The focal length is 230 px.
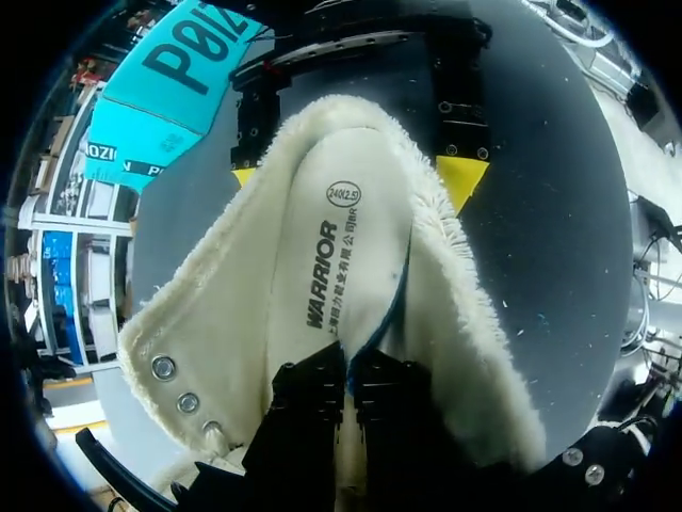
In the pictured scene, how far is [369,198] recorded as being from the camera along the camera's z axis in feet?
0.301

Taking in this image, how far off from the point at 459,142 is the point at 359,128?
0.147 ft

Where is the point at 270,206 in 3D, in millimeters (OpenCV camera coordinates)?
(-35, -25, 95)

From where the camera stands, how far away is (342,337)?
0.099 meters

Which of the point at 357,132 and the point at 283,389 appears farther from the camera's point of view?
the point at 357,132

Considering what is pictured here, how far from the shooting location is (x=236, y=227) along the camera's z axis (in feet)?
0.262

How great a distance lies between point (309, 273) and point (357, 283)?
0.078 feet

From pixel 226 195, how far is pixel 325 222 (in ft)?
0.373

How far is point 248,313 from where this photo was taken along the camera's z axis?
95mm

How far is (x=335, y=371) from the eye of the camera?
0.080 metres

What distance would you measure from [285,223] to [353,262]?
39 millimetres

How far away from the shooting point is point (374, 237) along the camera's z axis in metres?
0.092

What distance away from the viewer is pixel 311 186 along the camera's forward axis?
3.96 inches

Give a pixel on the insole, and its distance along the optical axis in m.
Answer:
(331, 257), 0.100 m

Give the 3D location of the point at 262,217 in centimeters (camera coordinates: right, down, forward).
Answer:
(-3.7, -2.0, 9.2)

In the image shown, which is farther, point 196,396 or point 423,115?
point 423,115

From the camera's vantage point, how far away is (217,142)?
0.569ft
